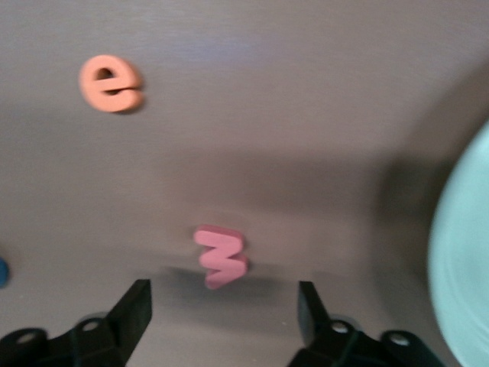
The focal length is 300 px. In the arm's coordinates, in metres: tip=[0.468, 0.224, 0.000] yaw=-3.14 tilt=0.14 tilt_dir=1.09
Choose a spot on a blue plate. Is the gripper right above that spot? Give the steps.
Blue plate: at (459, 241)
Where the gripper would land: (228, 284)
Gap right in the image ≈ 0.117 m
Gap up in the image ≈ 0.035 m
Image right, in the arm's axes = (cos(yaw), sin(yaw)) = (cos(-3.14), sin(-3.14)) = (-1.000, -0.002)
Image up, in the arm's axes = (-sin(yaw), cos(yaw)) = (0.002, -1.000)
Move = gap right × image right + gap up × image up = 0.117 × (-1.000, -0.002) + 0.035 × (0.002, -1.000) = (-0.117, -0.035) m
Goal = tip + move = (0.468, 0.224) + (-0.117, -0.035) = (0.351, 0.189) m
Distance to move = √((-0.117)² + (-0.035)²) = 0.122 m
Lined up (within 0.02 m)? 0.122 ≥ 0.02, so no
